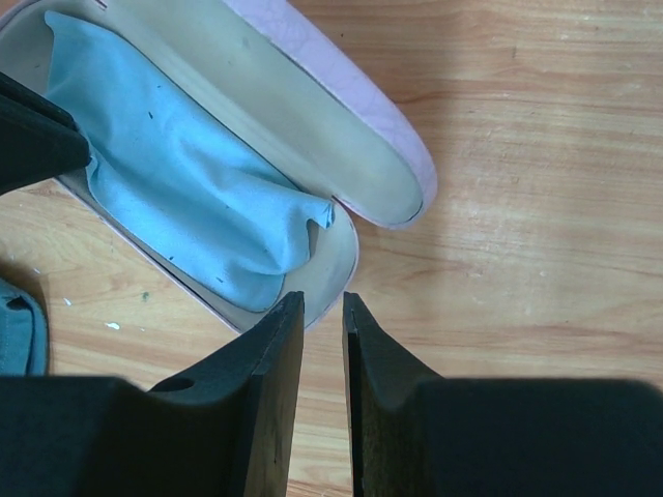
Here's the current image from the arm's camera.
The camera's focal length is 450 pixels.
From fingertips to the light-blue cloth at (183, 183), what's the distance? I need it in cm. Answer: Approx. 7.2 cm.
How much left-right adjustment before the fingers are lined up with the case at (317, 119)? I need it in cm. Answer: Left by 0.3 cm.
